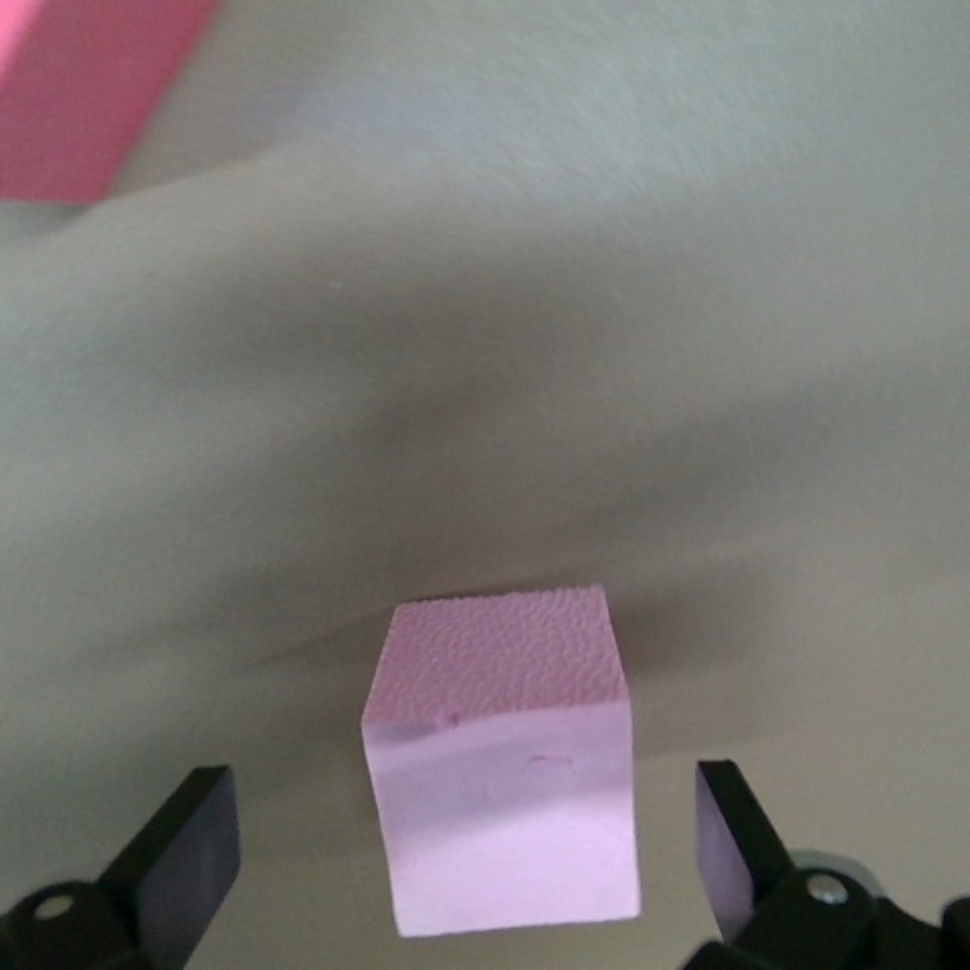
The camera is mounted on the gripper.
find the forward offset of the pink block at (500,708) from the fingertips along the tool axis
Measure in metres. 0.009
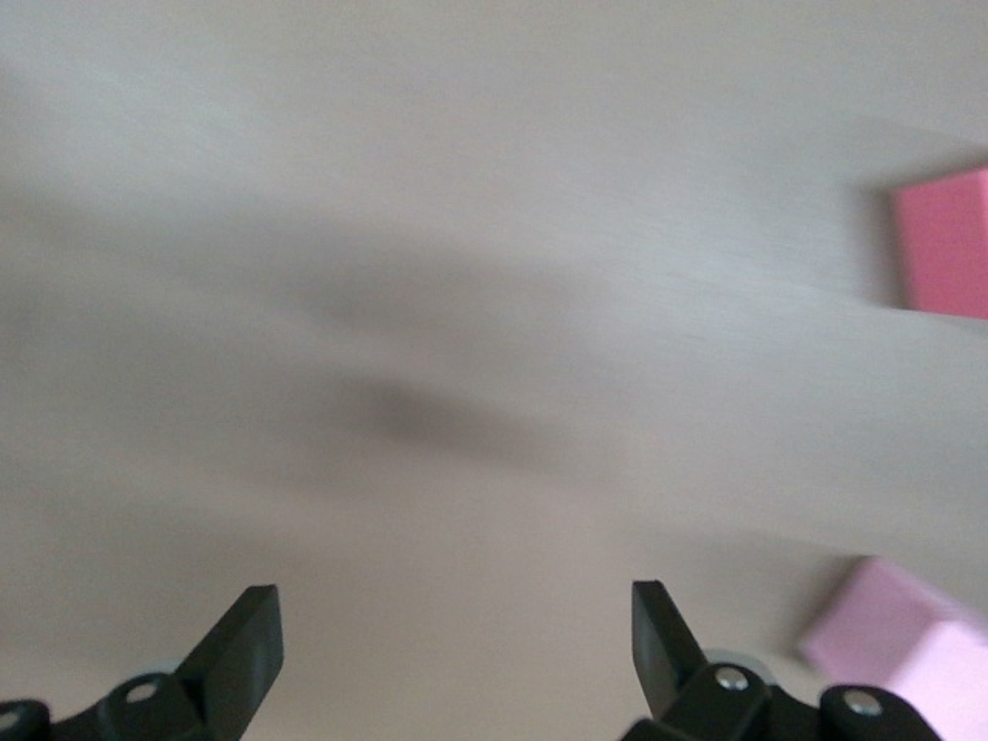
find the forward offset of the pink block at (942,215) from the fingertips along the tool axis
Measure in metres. 0.096
